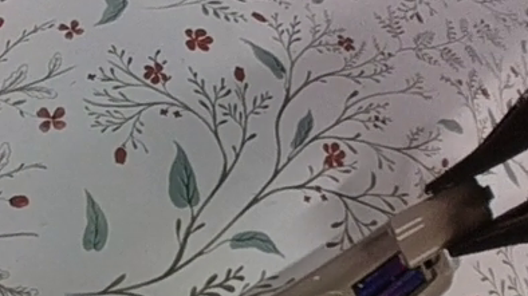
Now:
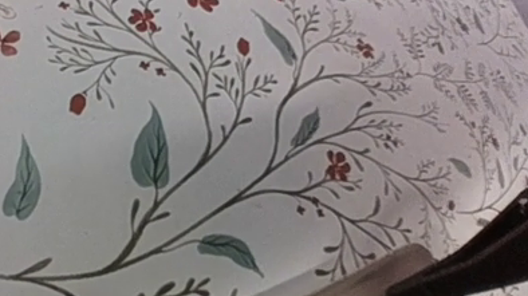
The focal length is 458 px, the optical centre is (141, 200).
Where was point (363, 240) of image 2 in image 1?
[365, 211]
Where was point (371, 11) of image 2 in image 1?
[348, 4]
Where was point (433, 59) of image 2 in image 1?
[413, 31]
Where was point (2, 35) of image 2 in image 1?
[50, 113]
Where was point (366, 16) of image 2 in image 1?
[343, 11]
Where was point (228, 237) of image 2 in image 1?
[252, 232]
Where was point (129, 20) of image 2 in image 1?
[144, 76]
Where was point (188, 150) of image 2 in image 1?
[210, 172]
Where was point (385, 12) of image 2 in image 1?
[361, 0]
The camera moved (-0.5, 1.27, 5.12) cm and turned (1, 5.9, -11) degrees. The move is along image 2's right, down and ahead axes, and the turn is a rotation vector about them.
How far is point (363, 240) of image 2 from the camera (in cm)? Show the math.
Same point in image 1: (365, 211)
Lens distortion: too large to triangulate
Estimated depth ≈ 18.1 cm
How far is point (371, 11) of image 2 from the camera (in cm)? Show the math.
Same point in image 1: (348, 4)
Lens distortion: too large to triangulate
Estimated depth ≈ 24.4 cm
